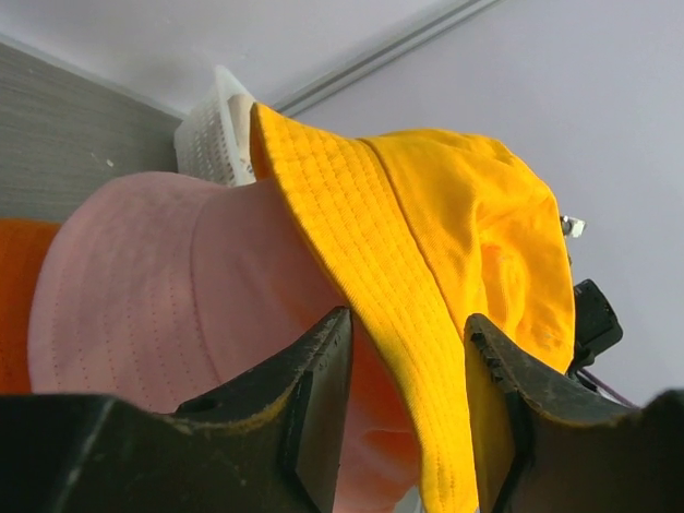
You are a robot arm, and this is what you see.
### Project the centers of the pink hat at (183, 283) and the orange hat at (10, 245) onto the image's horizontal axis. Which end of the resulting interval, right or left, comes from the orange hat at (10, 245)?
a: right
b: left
b

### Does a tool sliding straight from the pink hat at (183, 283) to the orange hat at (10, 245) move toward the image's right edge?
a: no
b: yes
a

